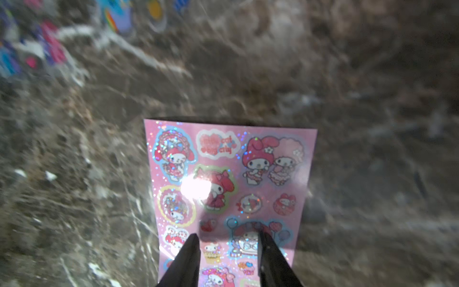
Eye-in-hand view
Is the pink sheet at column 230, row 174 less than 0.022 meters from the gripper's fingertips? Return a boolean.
False

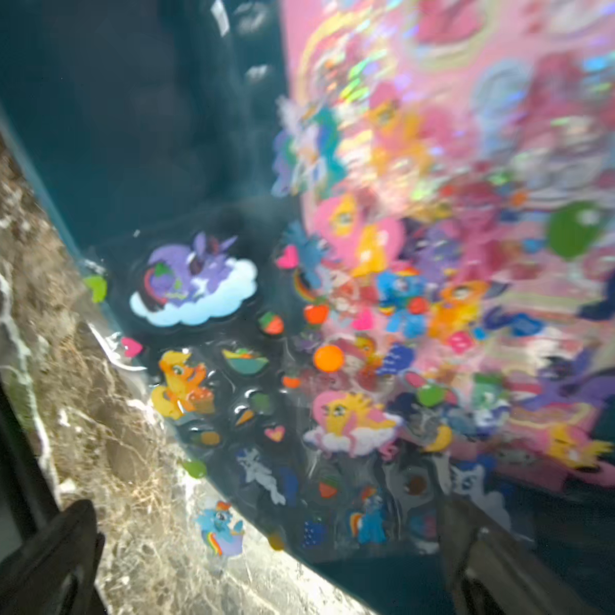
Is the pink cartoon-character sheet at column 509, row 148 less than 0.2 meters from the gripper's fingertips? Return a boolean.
True

